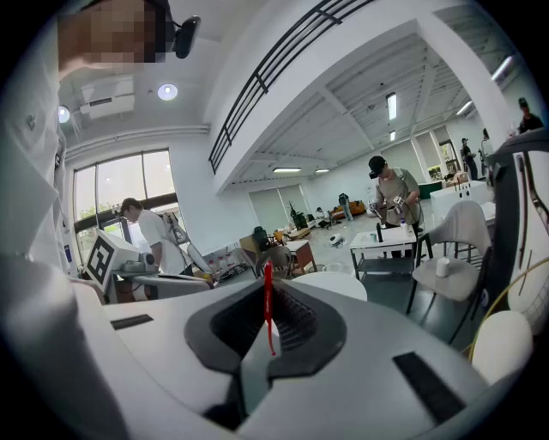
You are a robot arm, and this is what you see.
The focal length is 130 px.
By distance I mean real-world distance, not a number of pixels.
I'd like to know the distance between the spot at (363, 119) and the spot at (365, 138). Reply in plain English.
approx 1.09 metres

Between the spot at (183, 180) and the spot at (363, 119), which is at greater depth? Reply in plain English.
Looks like the spot at (183, 180).

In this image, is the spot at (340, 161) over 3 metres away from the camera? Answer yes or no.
yes

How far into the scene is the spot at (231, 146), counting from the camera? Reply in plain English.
Somewhere near 2.55 metres.

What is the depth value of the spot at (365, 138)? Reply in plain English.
Approximately 3.16 metres.

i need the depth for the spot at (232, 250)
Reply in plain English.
Looks like 3.63 metres.

